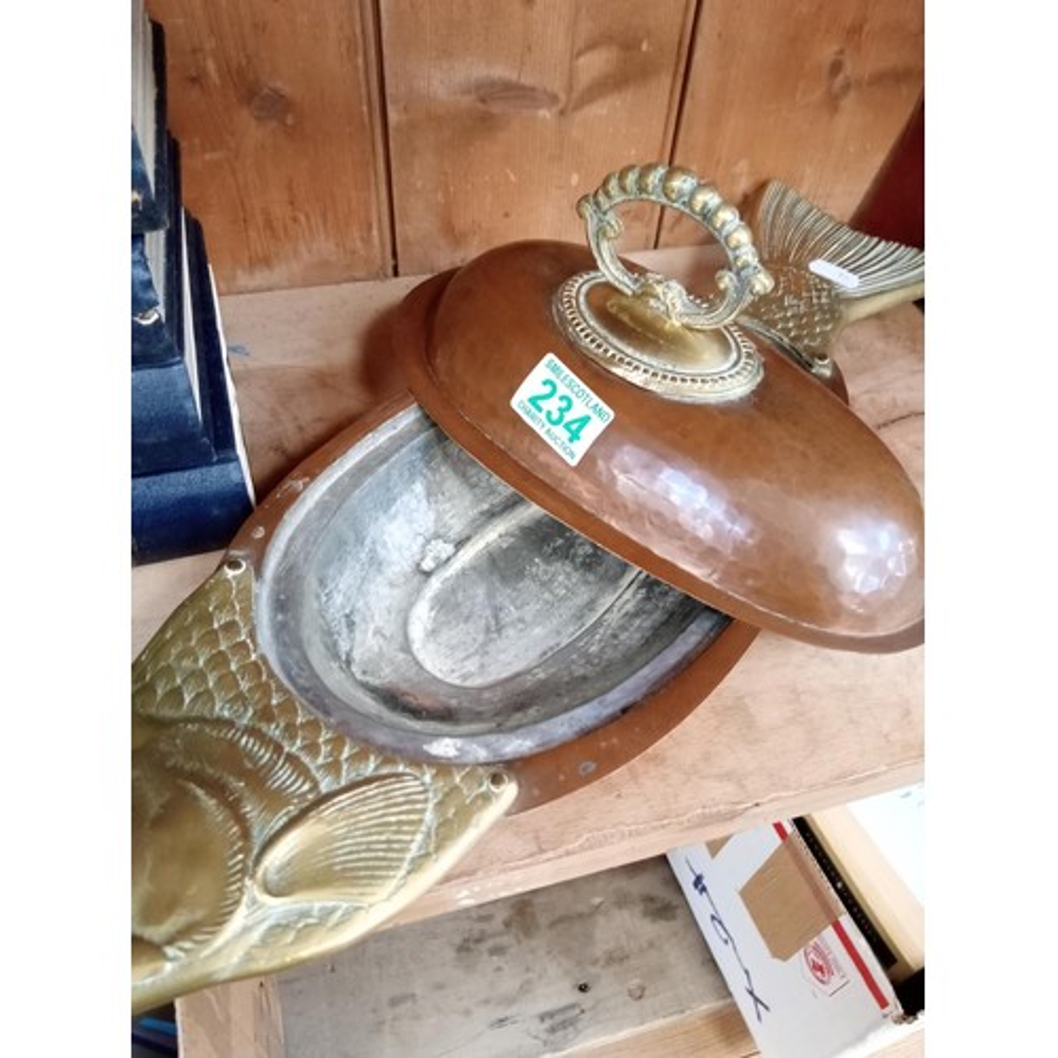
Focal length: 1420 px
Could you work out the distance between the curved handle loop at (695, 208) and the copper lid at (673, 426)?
Just about 9.5 cm.
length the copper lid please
Looks like 26.0 cm.
